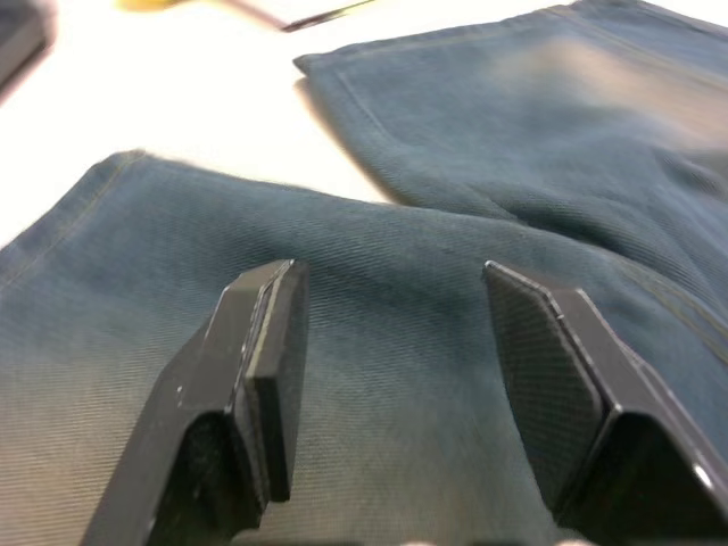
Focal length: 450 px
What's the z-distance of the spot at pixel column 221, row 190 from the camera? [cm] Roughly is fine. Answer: 13
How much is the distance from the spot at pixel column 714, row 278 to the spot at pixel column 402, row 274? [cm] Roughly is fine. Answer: 9
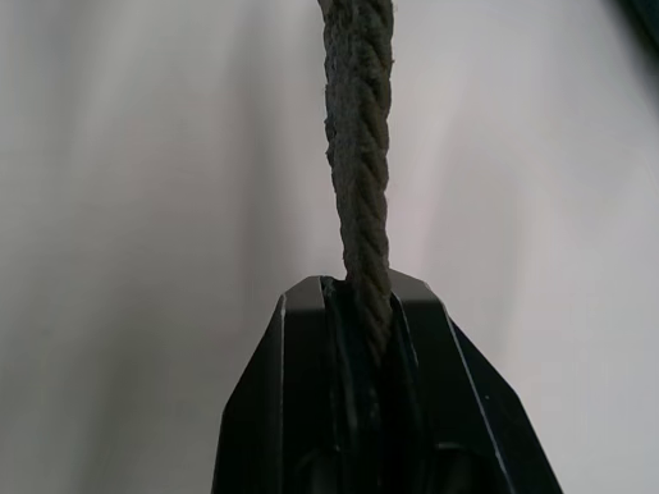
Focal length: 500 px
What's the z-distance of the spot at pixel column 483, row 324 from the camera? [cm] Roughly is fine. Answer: 13
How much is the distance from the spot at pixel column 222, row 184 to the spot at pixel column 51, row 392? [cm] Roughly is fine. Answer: 7
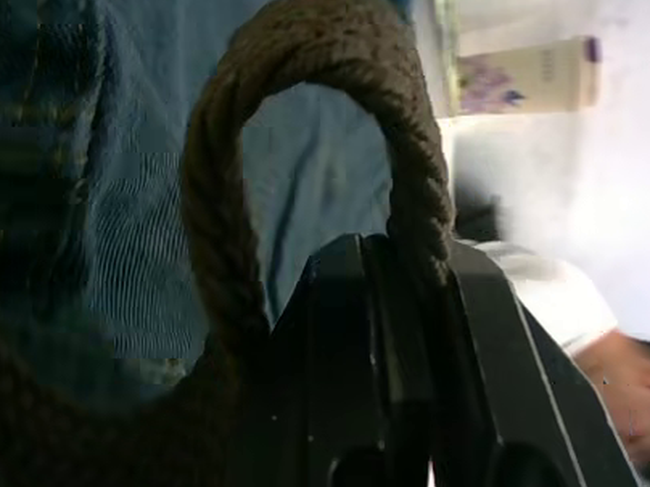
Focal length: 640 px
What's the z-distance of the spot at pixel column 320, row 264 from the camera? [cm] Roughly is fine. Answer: 8
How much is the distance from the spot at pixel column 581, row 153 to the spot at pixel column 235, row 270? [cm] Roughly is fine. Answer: 97
